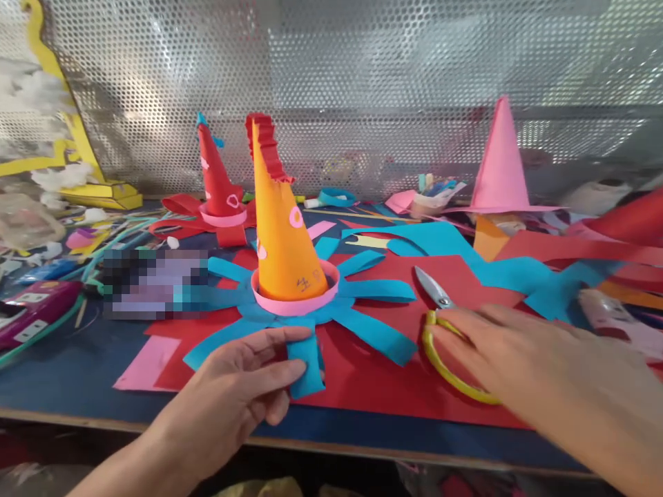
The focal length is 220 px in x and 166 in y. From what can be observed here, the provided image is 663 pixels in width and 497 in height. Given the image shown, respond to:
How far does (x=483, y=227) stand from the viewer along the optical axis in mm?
456

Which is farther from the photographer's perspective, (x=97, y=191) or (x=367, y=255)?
(x=97, y=191)

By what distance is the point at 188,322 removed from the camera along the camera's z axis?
0.792ft

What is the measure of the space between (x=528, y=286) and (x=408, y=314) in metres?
0.182

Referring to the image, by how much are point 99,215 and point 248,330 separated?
21.28 inches

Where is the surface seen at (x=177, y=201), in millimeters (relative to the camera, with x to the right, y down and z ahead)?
(-350, -142, 441)

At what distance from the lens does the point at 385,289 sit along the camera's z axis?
30.9 centimetres

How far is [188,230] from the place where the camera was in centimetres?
41.2

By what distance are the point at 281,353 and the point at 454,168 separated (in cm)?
74.7

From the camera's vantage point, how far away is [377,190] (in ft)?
2.153

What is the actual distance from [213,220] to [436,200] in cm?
48.0

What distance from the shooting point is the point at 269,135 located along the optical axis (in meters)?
0.149

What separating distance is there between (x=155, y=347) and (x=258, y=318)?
0.385 feet

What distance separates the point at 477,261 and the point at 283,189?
35.4 centimetres

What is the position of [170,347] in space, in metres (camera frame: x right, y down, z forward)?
(-0.175, 0.144, 0.211)

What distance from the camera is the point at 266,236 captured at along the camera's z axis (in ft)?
0.671

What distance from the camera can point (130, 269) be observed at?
315mm

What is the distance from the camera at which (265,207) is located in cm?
18.6

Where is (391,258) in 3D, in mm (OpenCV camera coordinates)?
(98, 24, 393)
